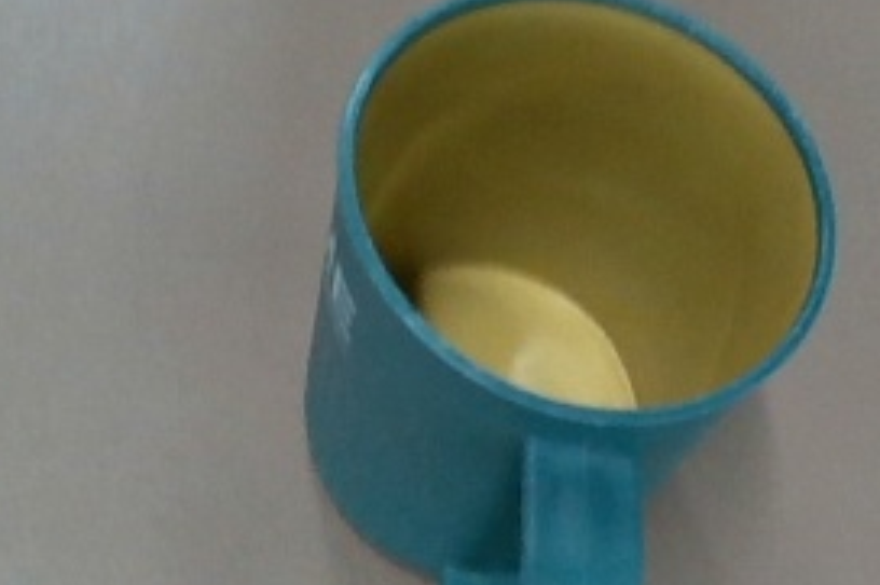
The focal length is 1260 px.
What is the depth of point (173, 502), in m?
0.25
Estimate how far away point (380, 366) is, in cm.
19.6
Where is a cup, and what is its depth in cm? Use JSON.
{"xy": [580, 244], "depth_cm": 27.7}
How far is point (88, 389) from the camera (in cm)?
25.6
